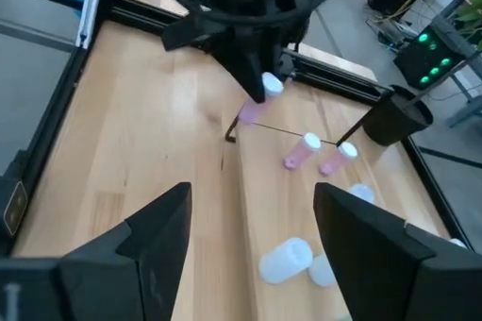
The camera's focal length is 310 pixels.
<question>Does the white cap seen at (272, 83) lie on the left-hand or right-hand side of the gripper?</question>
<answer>right</answer>
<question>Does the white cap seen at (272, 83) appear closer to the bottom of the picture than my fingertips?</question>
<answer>no</answer>
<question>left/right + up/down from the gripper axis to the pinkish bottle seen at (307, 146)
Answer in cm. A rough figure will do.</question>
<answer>11 cm to the right, 9 cm down</answer>
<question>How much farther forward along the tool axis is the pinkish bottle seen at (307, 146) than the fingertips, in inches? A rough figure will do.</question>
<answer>12 in</answer>
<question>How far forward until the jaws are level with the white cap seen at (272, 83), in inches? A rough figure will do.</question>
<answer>9 in</answer>
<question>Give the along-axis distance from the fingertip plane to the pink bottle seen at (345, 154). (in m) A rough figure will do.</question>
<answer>0.33 m</answer>
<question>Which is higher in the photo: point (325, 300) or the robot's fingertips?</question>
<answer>the robot's fingertips</answer>
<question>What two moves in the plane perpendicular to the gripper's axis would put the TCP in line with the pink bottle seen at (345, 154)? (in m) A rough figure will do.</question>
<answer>0.18 m to the right, 0.11 m down</answer>
